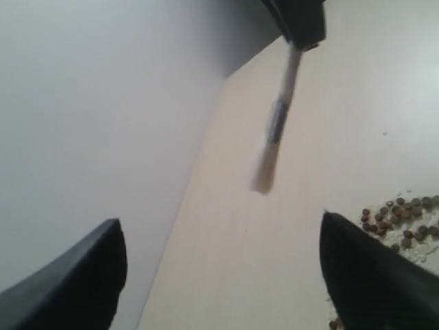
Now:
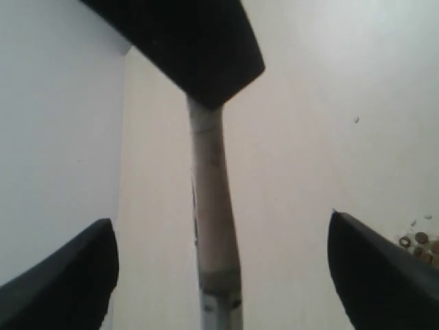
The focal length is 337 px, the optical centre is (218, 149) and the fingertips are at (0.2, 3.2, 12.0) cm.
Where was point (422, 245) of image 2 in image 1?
[400, 205]
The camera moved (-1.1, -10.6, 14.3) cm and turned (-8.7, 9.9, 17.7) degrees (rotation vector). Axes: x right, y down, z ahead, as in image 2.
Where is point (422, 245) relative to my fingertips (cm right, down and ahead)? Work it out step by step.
In image 1: (400, 205)
Lens distortion: small
With the camera's turn undone = (400, 205) rotated by (8.7, -9.9, -17.7) degrees = (331, 107)
Shift in y = 107 - 245 = -138 px
Pixels from centre = 107 - 149 = -42 px
Depth = (focal length × move down - pixels from centre × move ahead) / shift = (337 × (-10.6) - (-42) × 14.3) / (-138) = (-3572.2 - (-600.6)) / (-138) = -2971.6 / (-138) = 21.5 cm
Right of the camera ≈ 12.9 cm
Down from the camera ≈ 6.0 cm
From the fingertips = (right, down, depth) - fingertips = (12.9, 6.0, 21.5) - (0.2, 3.2, 12.0) = (12.7, 2.8, 9.5) cm
Would the fingertips close on that exact spot? no
